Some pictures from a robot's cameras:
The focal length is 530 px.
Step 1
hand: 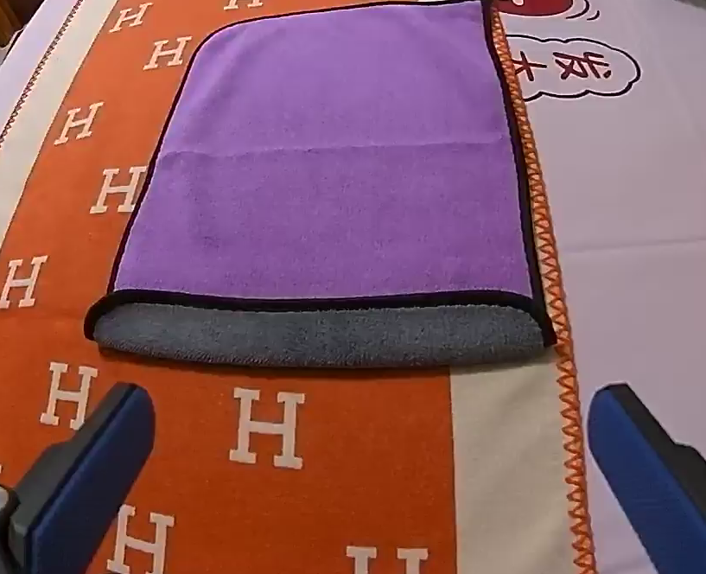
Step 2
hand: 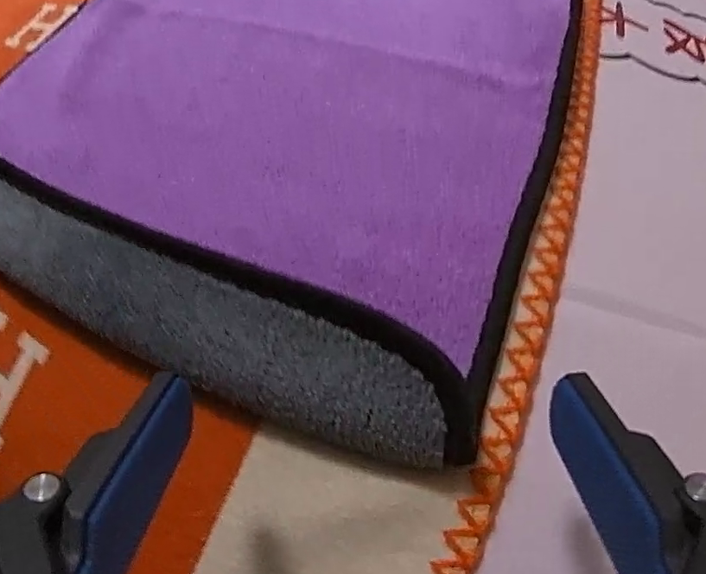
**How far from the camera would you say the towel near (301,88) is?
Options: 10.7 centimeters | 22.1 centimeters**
22.1 centimeters

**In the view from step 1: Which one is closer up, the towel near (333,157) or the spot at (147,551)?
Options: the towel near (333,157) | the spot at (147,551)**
the spot at (147,551)

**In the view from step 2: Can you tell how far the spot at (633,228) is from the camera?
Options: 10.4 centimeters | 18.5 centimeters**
18.5 centimeters

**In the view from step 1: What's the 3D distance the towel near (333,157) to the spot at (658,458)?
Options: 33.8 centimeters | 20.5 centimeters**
33.8 centimeters

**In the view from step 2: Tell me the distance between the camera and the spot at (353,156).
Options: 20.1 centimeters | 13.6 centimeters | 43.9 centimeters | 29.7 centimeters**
20.1 centimeters

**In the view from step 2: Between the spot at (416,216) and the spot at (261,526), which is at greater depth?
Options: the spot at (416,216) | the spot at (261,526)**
the spot at (416,216)

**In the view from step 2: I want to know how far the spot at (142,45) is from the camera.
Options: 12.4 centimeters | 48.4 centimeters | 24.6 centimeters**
24.6 centimeters

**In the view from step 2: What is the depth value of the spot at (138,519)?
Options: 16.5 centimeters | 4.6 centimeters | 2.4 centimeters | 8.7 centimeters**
8.7 centimeters

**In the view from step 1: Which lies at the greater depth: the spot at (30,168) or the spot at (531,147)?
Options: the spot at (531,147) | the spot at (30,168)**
the spot at (30,168)

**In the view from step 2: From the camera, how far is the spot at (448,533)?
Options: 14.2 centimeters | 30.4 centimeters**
14.2 centimeters

